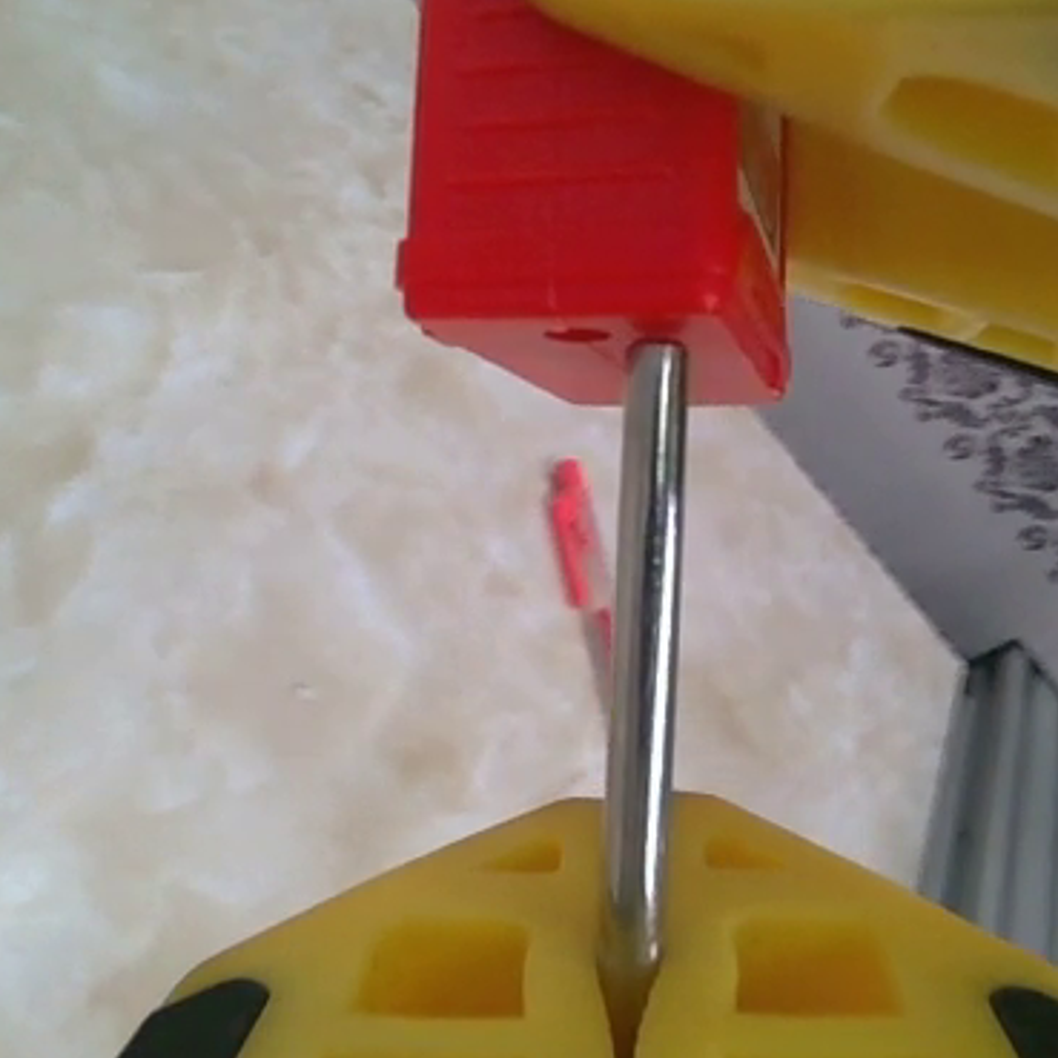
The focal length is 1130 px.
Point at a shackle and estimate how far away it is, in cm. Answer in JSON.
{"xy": [635, 620], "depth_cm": 7.0}
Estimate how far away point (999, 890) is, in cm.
44.8
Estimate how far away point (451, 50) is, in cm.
6.8
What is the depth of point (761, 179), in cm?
7.4
